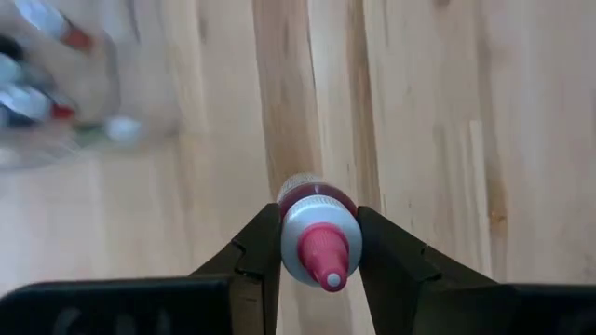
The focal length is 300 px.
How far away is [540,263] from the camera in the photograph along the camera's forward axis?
25.3cm

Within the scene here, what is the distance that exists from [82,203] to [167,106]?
0.334ft

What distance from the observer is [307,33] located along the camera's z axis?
9.47 inches

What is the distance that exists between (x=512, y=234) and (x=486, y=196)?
0.039 m

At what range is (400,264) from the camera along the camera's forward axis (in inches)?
2.61

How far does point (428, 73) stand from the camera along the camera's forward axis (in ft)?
0.804

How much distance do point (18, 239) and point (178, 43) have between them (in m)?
0.199

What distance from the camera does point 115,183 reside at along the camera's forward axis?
0.237 metres

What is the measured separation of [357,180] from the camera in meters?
0.245

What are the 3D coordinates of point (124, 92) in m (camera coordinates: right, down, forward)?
(-0.139, -0.062, 0.236)

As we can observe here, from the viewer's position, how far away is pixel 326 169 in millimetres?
244

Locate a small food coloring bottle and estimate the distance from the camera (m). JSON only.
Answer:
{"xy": [317, 234], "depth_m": 0.087}

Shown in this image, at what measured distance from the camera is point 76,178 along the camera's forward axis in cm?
23.6

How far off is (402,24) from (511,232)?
0.195 metres

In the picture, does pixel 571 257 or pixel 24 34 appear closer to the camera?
pixel 24 34

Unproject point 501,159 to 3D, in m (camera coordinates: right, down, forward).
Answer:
(0.168, -0.009, 0.249)
